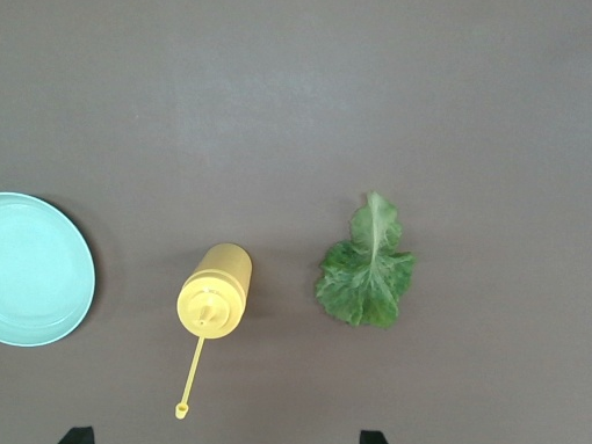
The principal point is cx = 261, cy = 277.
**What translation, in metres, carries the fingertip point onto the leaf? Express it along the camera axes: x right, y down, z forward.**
(0.140, -0.059, 0.394)

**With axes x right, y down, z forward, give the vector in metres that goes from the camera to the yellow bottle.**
(-0.046, 0.024, 0.410)

